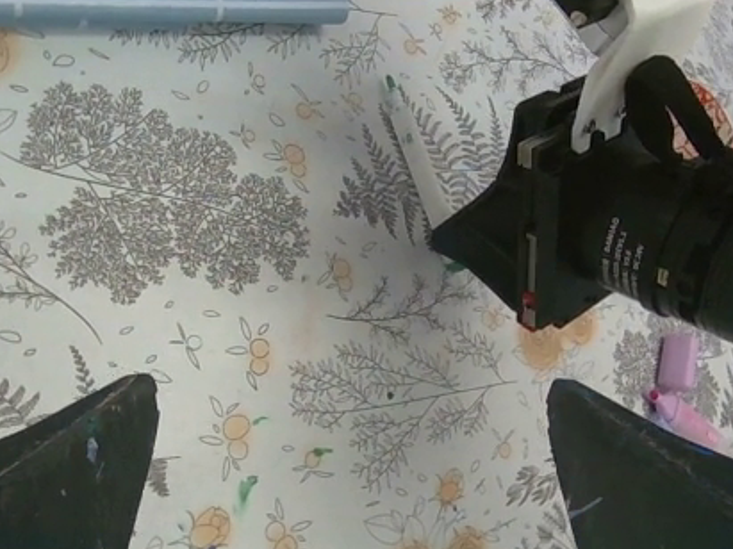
At what distance from the camera does the spot at pixel column 236, row 352 appear?
approximately 0.307 meters
Tell me how far into the scene the spot at pixel column 427, row 168 sits, measured from the camera.
approximately 0.394 meters
Would you say the spot at pixel column 496, row 202 or the spot at pixel column 532, row 389 is farther from the camera?
the spot at pixel column 532, row 389
How far off is the spot at pixel column 395, row 505 from whoever took this picture?
approximately 0.348 meters
Looking at this photo, would you say the spot at pixel column 403, row 542 is nearer to the camera than the spot at pixel column 587, row 270? Yes or no?
no
Tell me how far it is between the spot at pixel column 496, row 202 and the spot at pixel column 236, row 352.
approximately 0.137 meters
